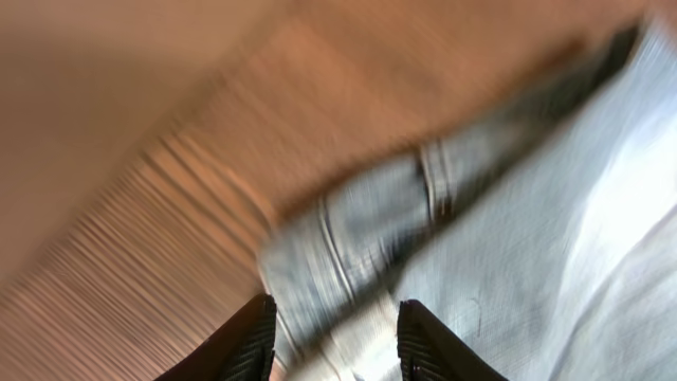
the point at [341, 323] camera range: 19.8 cm
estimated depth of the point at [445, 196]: 20.9 cm
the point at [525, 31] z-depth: 22.3 cm
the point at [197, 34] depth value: 20.6 cm
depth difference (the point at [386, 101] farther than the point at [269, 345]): 12.0 cm
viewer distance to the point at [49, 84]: 19.7 cm
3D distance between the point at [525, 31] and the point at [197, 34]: 20.9 cm
